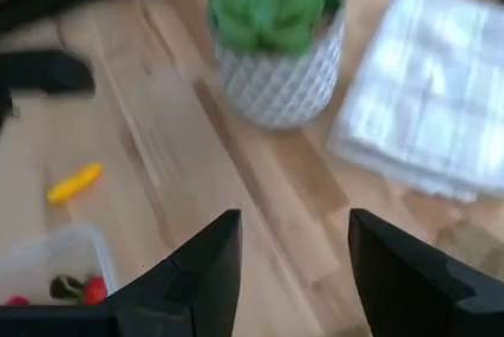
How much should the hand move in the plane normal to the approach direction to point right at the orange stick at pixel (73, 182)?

22.1 centimeters to the left, then 11.6 centimeters down

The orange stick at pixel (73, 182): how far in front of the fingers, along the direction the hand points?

28.7 centimeters

